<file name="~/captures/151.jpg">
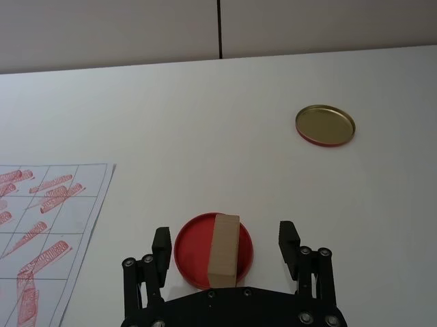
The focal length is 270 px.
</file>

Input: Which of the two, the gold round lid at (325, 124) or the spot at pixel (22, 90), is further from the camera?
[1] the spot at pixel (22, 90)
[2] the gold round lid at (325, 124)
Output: 1
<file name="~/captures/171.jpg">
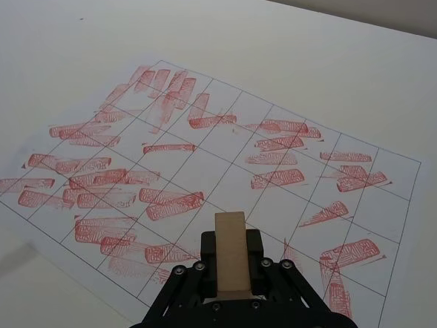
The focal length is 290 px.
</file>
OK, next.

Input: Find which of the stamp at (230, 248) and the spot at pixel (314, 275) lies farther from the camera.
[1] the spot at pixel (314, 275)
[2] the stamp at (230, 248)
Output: 1
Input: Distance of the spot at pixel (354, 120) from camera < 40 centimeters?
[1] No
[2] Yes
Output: 2
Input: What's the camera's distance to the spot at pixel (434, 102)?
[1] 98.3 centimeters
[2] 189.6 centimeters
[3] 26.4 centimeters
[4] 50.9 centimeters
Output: 3
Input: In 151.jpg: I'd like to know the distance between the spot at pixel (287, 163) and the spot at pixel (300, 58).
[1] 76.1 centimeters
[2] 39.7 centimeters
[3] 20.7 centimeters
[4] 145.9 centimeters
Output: 3
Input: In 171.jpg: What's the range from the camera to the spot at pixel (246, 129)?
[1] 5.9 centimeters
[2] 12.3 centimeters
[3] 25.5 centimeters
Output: 3
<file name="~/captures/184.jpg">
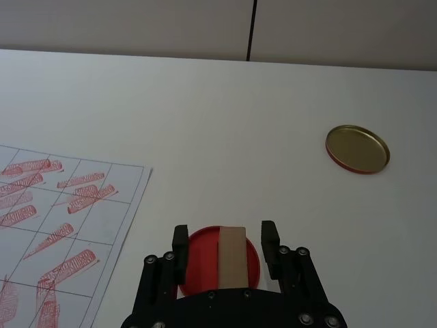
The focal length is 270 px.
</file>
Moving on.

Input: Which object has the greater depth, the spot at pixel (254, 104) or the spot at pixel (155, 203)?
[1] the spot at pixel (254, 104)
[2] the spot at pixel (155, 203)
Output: 1
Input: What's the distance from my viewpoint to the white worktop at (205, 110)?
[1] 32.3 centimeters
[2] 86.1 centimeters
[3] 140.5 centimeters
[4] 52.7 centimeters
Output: 1
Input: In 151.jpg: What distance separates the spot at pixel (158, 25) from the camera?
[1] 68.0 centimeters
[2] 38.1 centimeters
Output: 2
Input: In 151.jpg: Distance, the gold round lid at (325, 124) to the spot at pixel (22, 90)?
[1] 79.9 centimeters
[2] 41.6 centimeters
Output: 2
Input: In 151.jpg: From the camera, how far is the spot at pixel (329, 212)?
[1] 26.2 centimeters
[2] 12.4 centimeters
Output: 1
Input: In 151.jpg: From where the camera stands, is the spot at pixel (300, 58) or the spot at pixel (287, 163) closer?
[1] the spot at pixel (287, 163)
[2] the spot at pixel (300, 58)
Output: 1
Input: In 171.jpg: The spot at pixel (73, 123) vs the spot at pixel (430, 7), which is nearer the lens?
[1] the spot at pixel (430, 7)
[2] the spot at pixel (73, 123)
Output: 2
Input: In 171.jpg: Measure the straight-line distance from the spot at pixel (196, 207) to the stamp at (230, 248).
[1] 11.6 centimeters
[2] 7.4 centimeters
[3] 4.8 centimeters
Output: 2
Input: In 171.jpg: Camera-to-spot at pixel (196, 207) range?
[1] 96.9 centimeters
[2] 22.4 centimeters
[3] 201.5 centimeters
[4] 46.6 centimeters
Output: 2
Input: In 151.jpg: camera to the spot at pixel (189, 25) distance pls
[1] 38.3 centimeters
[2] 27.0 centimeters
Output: 1
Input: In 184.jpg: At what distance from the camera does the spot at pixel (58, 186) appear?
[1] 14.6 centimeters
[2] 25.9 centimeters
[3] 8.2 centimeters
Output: 2
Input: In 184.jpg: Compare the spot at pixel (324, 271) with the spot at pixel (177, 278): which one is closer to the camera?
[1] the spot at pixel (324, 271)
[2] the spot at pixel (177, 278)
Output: 2
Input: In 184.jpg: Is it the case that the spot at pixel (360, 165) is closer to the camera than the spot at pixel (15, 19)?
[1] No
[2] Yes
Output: 2
